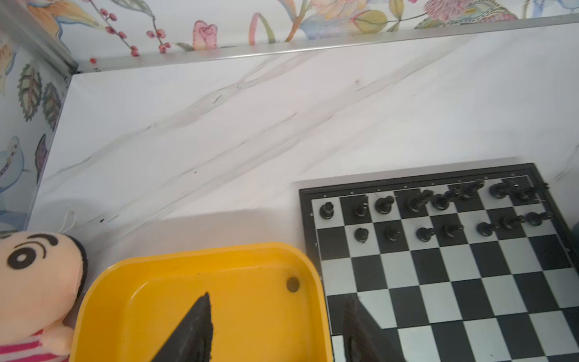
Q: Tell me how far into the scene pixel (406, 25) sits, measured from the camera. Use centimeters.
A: 48.7 cm
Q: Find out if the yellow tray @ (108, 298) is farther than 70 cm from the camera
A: no
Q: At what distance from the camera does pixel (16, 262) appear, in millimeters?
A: 246 mm
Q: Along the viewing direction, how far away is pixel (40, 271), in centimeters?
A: 25.2 cm
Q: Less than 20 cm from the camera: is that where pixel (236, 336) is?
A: no
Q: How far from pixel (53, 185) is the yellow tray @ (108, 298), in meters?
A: 0.211 m
